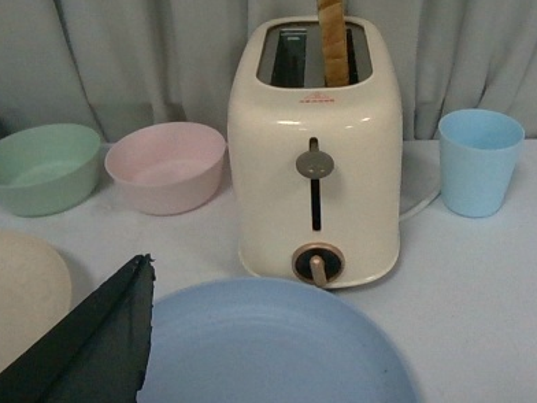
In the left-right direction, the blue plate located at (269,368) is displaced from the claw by four centimetres left.
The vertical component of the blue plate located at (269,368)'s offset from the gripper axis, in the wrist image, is twenty-five centimetres down.
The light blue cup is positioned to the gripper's right.
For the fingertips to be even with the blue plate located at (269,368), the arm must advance seventeen centimetres.
